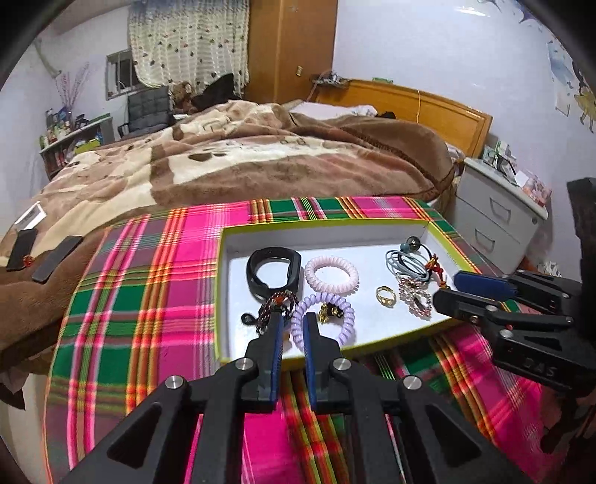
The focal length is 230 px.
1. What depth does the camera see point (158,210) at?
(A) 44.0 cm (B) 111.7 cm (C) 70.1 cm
(A) 44.0 cm
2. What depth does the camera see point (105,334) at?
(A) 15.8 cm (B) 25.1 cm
(A) 15.8 cm
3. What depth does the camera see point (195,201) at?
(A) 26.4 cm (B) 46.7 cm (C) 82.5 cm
(B) 46.7 cm
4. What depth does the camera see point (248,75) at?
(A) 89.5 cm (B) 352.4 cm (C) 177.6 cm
(C) 177.6 cm
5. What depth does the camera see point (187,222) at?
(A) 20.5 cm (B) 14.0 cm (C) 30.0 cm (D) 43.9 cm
(C) 30.0 cm
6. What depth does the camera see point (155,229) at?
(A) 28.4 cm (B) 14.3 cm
(A) 28.4 cm
